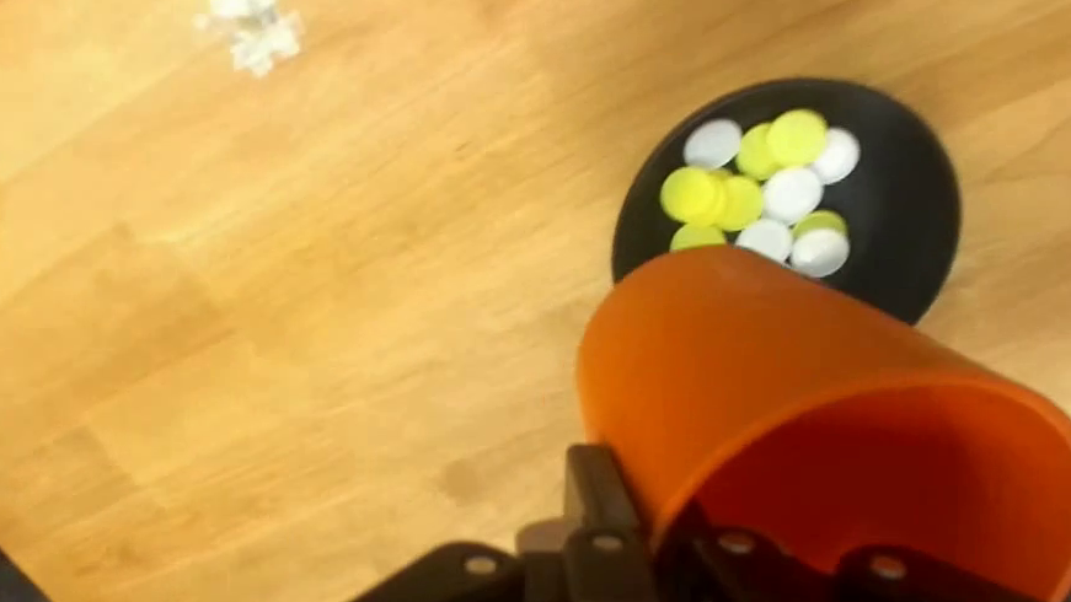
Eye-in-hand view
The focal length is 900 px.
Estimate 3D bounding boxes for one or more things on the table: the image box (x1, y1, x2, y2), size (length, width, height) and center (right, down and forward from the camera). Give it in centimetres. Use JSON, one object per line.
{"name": "black bowl", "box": [612, 79, 962, 323], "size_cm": [16.4, 11.0, 6.1], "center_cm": [13.0, -6.1, 50.3]}

